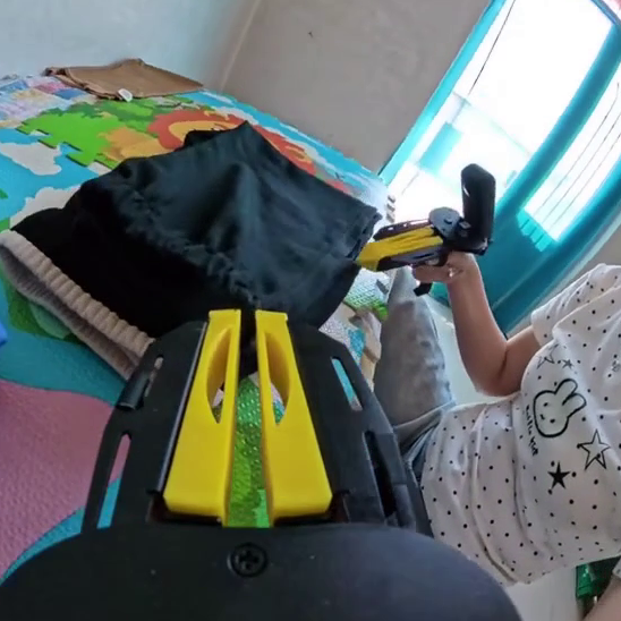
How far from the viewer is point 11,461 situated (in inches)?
6.08

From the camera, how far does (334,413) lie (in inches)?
3.24

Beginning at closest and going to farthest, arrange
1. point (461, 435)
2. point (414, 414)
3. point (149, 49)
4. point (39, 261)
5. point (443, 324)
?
point (39, 261) < point (461, 435) < point (414, 414) < point (149, 49) < point (443, 324)

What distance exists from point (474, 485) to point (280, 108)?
2.360 metres

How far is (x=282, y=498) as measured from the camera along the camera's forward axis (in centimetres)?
6.1

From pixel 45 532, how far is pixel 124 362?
0.516 ft

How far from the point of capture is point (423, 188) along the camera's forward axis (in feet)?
7.973

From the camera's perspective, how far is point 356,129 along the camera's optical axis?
200.7cm

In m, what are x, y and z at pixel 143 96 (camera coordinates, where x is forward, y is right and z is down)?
(0.753, -0.488, -0.666)

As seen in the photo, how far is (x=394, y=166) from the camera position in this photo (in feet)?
7.195

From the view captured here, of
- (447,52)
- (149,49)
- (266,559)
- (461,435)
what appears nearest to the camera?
(266,559)

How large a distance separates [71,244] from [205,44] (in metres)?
1.938

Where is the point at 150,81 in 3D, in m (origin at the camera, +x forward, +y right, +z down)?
(0.877, -0.551, -0.848)

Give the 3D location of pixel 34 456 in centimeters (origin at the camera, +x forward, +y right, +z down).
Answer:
(16.9, -20.8, 11.7)

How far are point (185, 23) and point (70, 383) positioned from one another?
1.797m

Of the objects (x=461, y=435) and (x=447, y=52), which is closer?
(x=461, y=435)

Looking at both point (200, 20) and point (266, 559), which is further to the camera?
point (200, 20)

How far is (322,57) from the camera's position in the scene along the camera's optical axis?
5.664 feet

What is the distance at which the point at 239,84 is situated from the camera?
1.920 m

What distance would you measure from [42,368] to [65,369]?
0.022m

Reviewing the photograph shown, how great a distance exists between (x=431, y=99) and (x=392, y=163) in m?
0.543

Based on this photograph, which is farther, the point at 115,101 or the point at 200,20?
the point at 200,20

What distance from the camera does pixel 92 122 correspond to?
1.734ft
